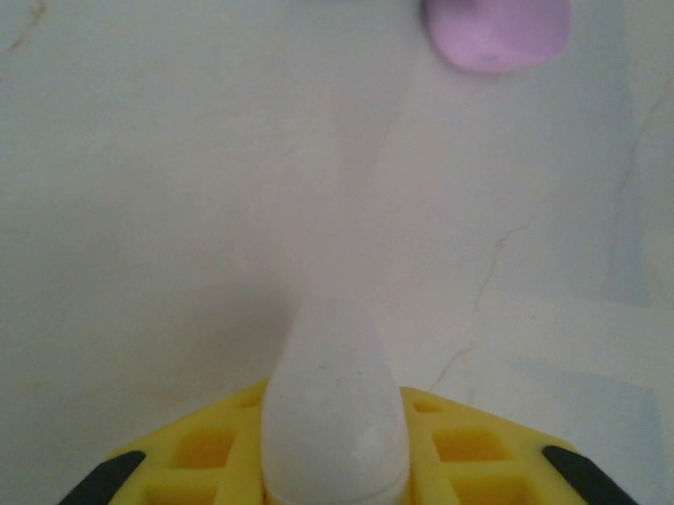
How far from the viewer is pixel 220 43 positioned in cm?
10.6

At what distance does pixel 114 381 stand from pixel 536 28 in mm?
168

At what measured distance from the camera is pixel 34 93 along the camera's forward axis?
0.277 feet

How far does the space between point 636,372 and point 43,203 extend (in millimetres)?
308

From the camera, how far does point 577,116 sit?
21.0 cm

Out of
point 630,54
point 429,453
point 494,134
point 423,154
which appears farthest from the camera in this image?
point 630,54

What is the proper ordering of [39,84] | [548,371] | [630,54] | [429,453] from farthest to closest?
[630,54] > [548,371] > [39,84] > [429,453]

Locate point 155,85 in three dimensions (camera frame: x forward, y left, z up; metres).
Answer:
(0.098, 0.043, 0.039)

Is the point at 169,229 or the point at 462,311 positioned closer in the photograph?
the point at 169,229

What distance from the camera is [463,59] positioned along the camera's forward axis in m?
0.145

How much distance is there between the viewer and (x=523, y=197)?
18.3cm

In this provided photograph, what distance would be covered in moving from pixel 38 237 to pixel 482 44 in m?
0.138

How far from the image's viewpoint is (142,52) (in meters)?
0.096

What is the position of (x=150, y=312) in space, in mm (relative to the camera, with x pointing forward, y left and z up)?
(97, 44, -15)

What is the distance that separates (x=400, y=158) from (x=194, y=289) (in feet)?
0.264

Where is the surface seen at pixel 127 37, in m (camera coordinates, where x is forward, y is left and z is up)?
(0.094, 0.048, 0.049)

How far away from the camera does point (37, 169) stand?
0.085 m

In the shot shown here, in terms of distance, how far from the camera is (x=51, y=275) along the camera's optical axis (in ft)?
0.284

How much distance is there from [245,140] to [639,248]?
25.7cm

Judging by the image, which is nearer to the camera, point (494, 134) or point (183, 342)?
point (183, 342)

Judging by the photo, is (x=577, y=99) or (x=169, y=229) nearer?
(x=169, y=229)

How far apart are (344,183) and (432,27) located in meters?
0.065

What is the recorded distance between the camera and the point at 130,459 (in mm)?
60
